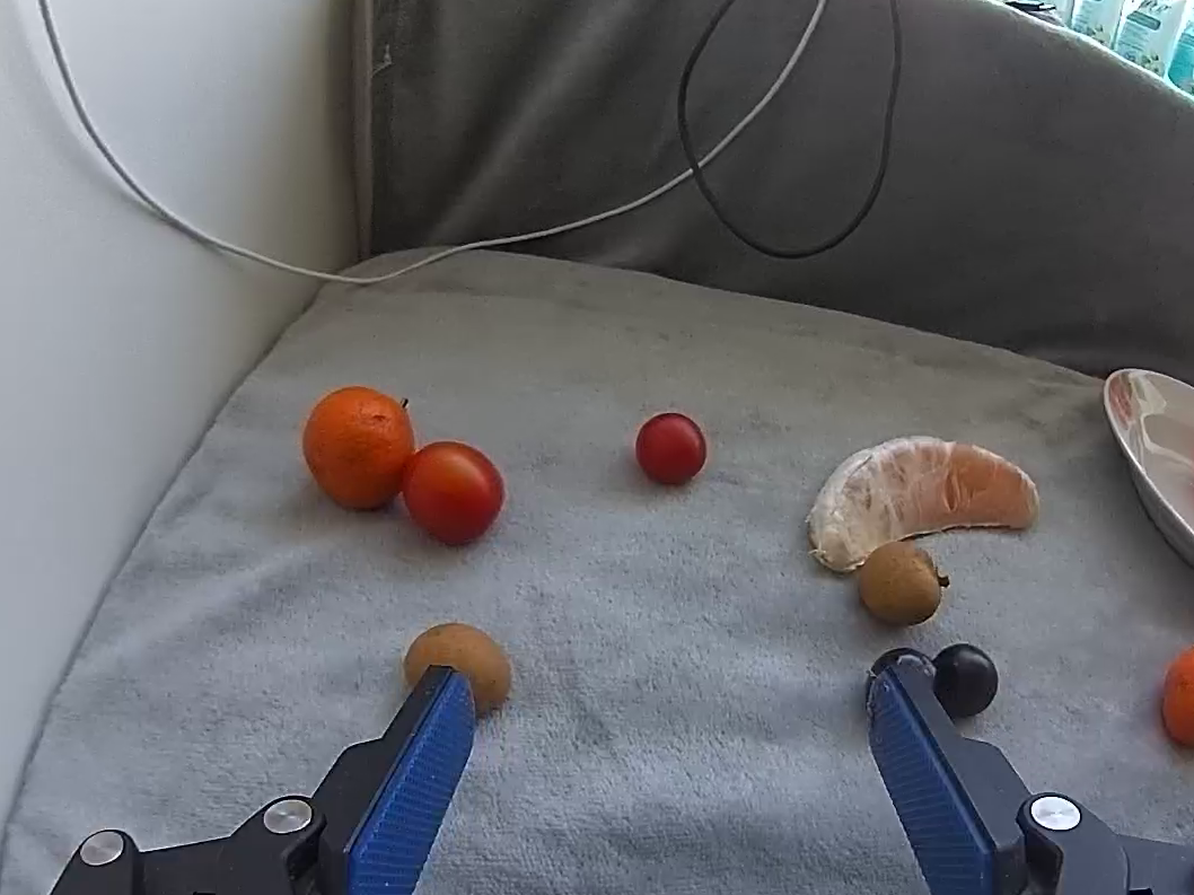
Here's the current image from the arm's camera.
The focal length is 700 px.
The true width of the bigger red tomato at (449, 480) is 32 mm.
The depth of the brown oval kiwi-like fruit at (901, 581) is 212 mm.
